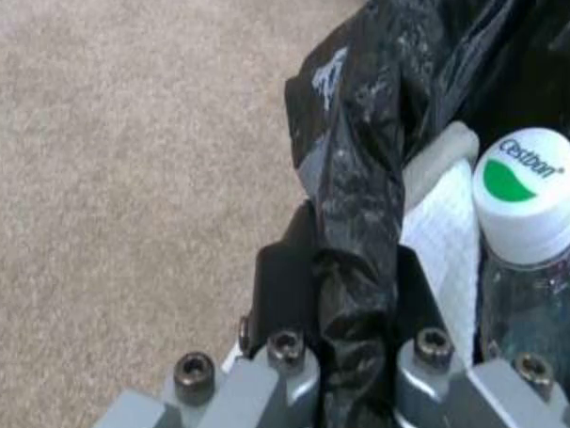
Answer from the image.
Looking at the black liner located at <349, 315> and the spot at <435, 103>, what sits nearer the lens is the black liner located at <349, 315>.
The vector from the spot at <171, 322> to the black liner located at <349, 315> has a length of 13.4 in.
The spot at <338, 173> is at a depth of 4.5 in.
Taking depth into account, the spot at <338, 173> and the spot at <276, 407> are 1.9 in apart.
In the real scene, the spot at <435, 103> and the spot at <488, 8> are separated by 1.2 in, point to point.
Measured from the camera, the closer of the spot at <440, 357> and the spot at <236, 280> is the spot at <440, 357>.
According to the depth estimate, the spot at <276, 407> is 3.3 in from the camera.
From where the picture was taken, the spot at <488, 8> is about 5.7 in away.
